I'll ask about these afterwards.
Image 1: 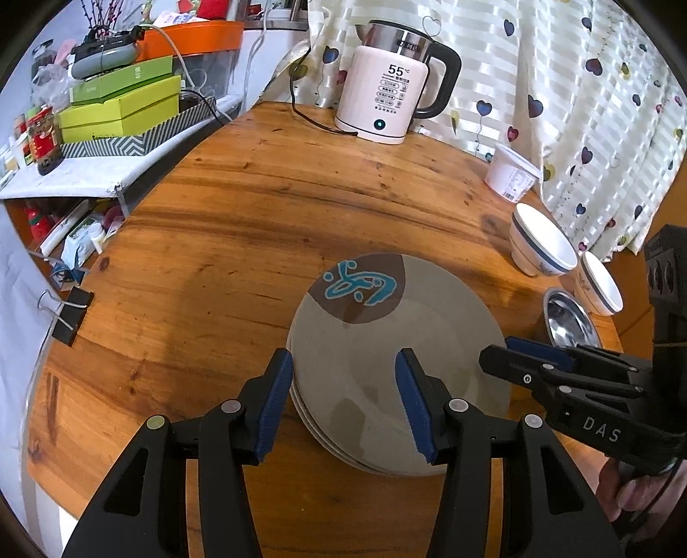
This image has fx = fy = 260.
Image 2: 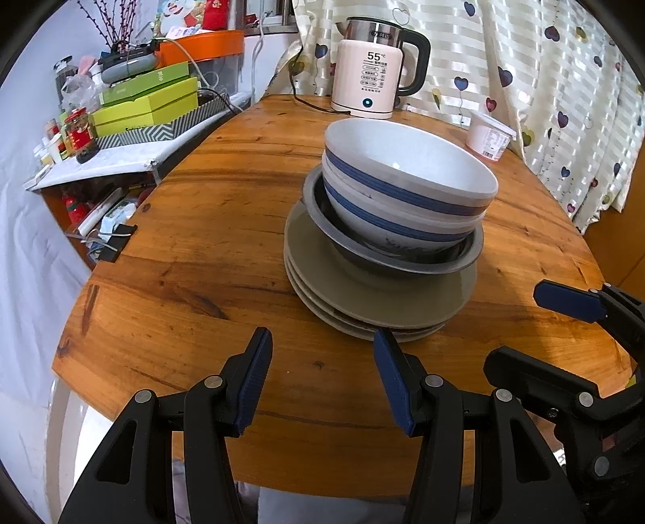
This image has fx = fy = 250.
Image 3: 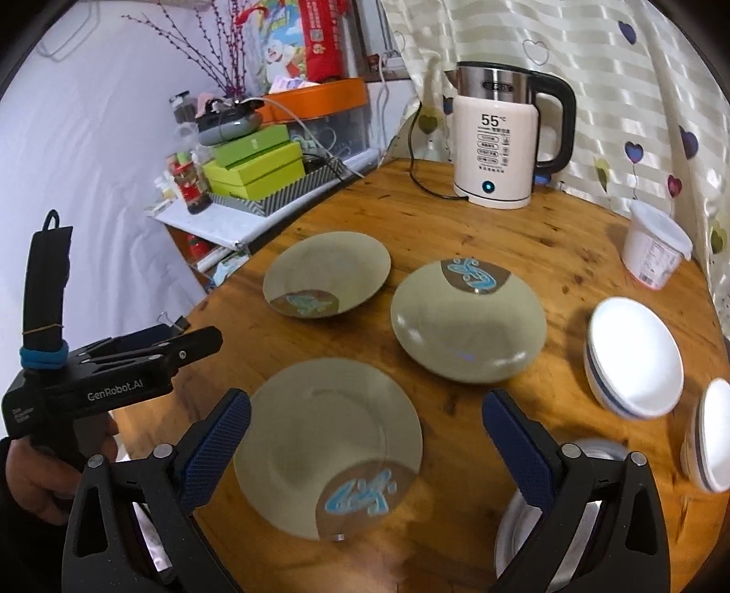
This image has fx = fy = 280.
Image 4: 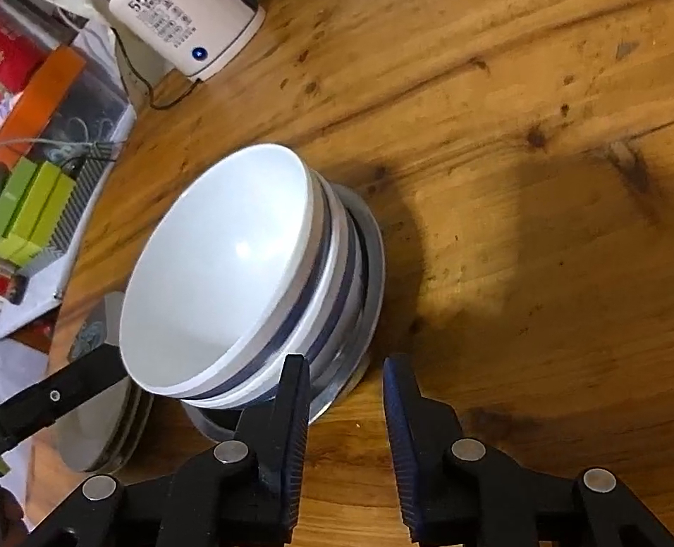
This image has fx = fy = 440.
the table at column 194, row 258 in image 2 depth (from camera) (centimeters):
19.2
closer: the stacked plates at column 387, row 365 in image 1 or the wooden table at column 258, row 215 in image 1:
stacked plates
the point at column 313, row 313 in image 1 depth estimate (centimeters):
14.5
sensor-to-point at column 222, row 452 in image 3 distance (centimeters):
7.8
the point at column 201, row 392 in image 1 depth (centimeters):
13.5
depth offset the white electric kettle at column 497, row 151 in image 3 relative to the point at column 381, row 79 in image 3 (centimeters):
-20.4
